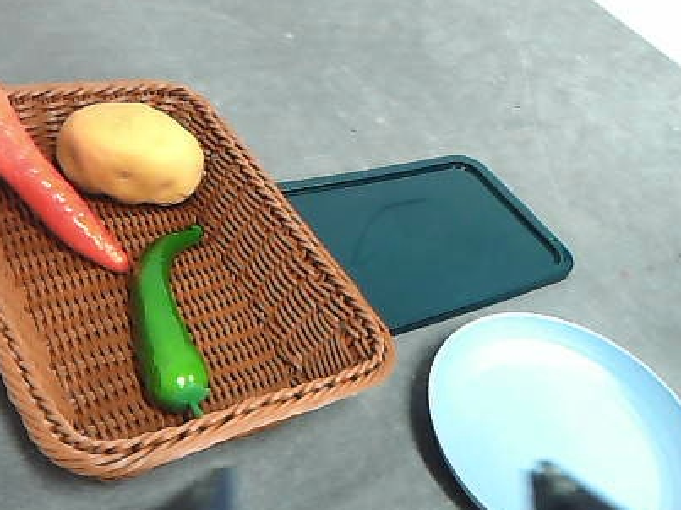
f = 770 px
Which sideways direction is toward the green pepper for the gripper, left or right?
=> left
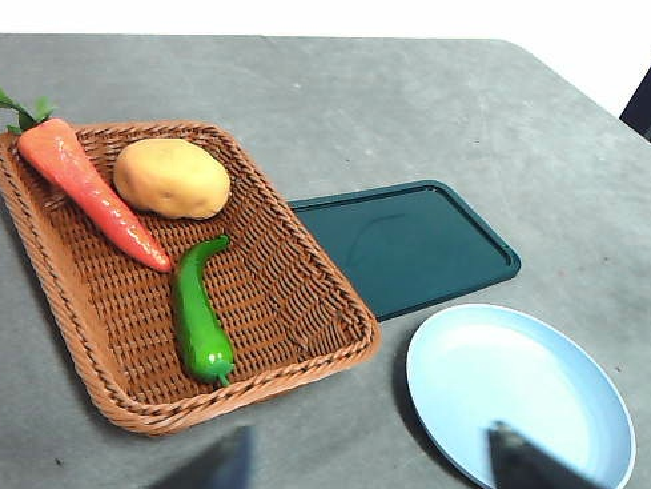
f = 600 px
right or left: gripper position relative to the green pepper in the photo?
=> right
